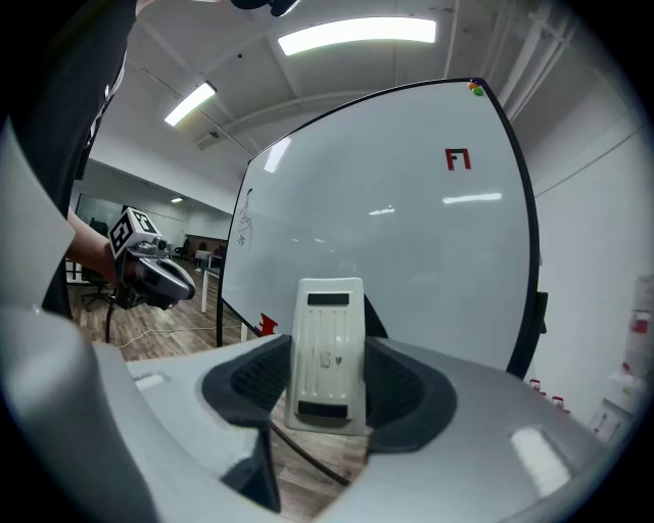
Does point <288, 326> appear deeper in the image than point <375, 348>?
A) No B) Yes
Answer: B
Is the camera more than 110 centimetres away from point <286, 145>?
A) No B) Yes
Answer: A
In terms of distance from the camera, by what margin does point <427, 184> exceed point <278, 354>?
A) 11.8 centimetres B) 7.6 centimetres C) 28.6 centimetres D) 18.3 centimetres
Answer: D
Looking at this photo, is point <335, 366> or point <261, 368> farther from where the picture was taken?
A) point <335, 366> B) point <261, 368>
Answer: A
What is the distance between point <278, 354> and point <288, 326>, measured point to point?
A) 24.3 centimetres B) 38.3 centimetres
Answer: B
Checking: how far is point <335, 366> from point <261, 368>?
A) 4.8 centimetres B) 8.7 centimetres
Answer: A
